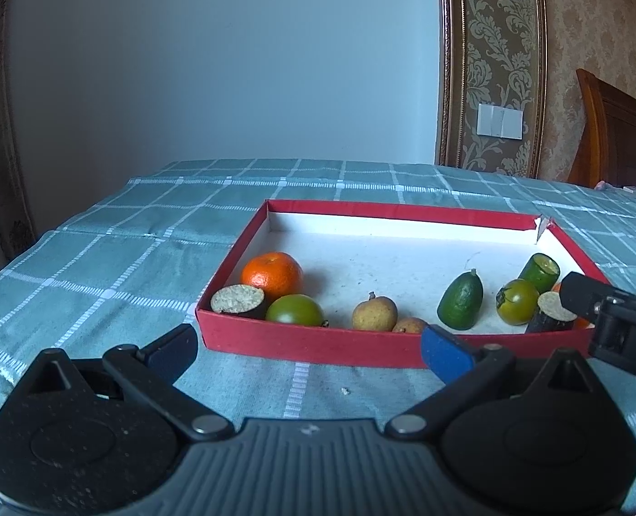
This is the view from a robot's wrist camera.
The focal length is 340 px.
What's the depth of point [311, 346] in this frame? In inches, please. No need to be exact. 7 inches
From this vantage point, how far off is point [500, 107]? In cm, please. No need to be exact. 79 centimetres
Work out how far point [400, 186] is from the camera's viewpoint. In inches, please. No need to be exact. 21 inches
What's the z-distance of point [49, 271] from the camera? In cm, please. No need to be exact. 28 centimetres
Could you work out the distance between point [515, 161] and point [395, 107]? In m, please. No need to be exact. 0.41 metres
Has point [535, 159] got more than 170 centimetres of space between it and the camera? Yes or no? no
